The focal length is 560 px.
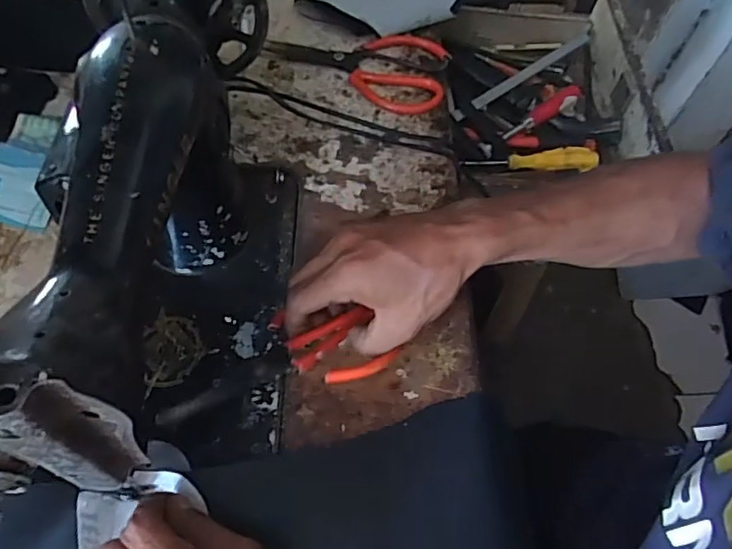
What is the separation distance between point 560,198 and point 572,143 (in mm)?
355

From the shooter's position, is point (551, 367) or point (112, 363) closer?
point (112, 363)

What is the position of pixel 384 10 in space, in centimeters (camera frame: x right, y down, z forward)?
(2.0, -29.4, 62.5)

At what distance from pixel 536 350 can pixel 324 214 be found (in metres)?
0.854

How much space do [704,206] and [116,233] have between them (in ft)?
1.281

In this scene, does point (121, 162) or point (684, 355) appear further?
point (684, 355)

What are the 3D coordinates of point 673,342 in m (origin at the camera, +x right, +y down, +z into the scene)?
(0.736, 0.163, 1.342)

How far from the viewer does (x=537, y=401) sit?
1.185 meters

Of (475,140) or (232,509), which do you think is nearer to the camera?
(232,509)

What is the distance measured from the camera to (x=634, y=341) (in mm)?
1280

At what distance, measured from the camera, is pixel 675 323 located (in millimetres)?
1368

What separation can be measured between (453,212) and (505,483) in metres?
0.270

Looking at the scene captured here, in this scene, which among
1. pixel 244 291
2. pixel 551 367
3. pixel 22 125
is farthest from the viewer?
pixel 551 367

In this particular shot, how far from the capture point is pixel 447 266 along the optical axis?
0.369 m

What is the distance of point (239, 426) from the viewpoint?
40.8 centimetres

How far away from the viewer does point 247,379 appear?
1.410 feet

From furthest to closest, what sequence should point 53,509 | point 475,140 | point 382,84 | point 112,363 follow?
1. point 475,140
2. point 382,84
3. point 53,509
4. point 112,363

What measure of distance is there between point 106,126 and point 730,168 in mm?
406

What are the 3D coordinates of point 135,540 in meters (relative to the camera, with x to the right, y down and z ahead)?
(-0.129, 0.149, 0.313)

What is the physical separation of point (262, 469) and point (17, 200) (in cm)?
31.7

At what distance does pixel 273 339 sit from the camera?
1.456 ft

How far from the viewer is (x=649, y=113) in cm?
67.6

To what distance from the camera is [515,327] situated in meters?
1.228
